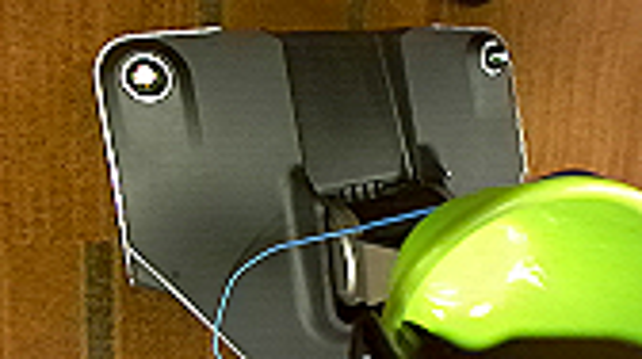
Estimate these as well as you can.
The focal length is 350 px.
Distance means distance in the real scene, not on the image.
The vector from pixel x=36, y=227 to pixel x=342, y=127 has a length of 57.3 centimeters.
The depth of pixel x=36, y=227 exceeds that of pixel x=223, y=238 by 19.3 centimeters.
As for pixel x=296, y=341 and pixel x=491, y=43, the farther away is pixel x=491, y=43.
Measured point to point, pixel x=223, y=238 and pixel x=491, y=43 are 53.1 centimeters apart.
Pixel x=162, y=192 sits 41.0 centimeters from the camera.
